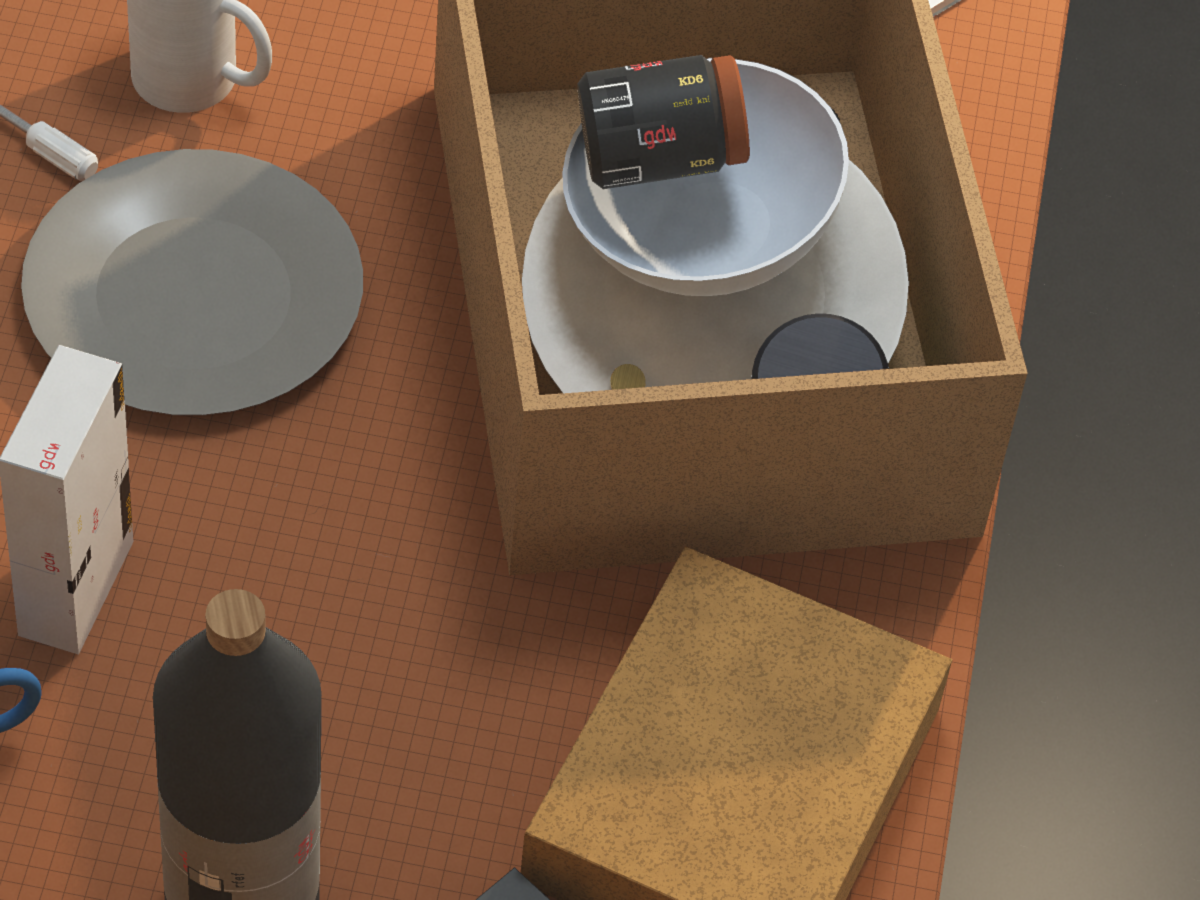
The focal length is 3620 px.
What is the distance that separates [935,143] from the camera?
2.27 m

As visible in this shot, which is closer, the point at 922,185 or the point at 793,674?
the point at 793,674

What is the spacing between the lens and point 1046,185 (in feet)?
11.80

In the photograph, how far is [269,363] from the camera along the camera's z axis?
2.30 metres

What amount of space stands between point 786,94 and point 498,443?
0.29 metres

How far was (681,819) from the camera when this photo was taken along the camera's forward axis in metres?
2.07

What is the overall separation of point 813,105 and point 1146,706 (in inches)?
43.83

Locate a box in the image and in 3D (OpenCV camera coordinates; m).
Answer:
[736,750], at (0.079, 0.174, 2.097)

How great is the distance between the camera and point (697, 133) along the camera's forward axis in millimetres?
2227

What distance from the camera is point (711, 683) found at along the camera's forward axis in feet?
6.96

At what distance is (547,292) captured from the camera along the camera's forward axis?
2295 millimetres

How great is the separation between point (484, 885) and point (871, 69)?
0.66 metres

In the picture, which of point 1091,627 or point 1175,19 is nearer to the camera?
point 1091,627

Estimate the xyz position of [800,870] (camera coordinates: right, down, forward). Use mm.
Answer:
(114, 239, 2053)

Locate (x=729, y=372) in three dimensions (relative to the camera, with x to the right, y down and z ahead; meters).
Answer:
(0.082, -0.049, 2.287)

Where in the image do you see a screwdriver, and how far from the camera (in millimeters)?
(55, 147), 2379 millimeters

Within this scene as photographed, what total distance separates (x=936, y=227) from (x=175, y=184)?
19.74 inches

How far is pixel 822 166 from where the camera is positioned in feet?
7.51

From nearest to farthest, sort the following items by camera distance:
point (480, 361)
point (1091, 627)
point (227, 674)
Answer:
1. point (227, 674)
2. point (480, 361)
3. point (1091, 627)
